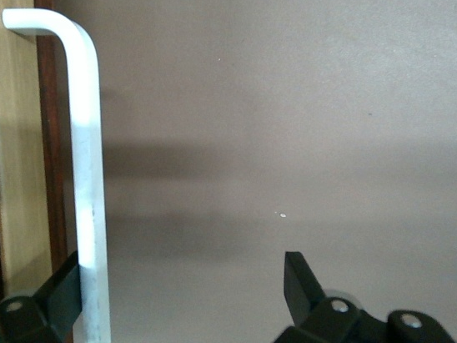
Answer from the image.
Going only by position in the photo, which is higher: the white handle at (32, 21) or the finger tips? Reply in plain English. The white handle at (32, 21) is higher in the photo.
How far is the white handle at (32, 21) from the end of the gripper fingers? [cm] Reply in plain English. From the fingertips, the distance to the white handle at (32, 21) comes to 13.2 centimeters.
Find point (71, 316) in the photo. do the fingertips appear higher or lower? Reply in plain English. In the photo, the fingertips appear higher than point (71, 316).
